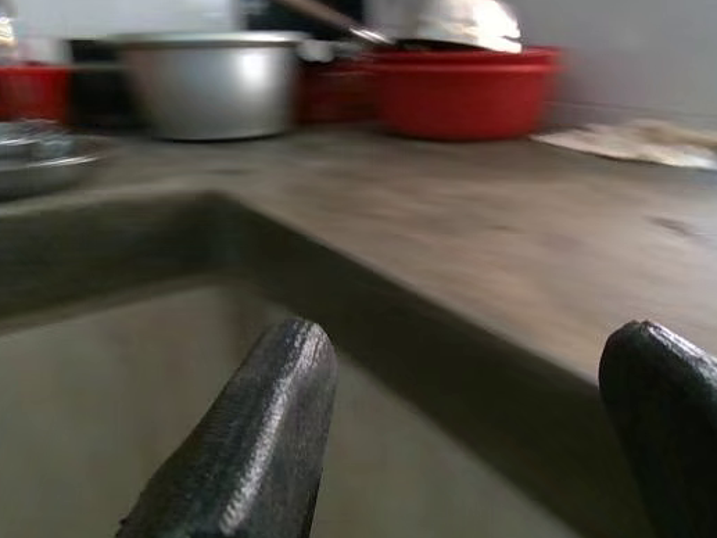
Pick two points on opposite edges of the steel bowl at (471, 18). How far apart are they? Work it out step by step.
Real span: about 13.0 cm
Edge pixels: (415, 11), (517, 25)
Apparent span = sqrt((517 - 415)^2 + (25 - 11)^2) = 103 px
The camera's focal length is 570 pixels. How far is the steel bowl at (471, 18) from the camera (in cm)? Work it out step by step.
Distance from the camera = focal length * real span / apparent span = 570 * 13.0 / 103 = 71.9 cm
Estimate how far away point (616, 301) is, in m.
0.262
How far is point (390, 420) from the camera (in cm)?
36.9
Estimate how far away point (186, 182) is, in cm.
48.8
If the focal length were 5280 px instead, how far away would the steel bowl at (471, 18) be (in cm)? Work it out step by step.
Distance from the camera = focal length * real span / apparent span = 5280 * 13.0 / 103 = 666.4 cm
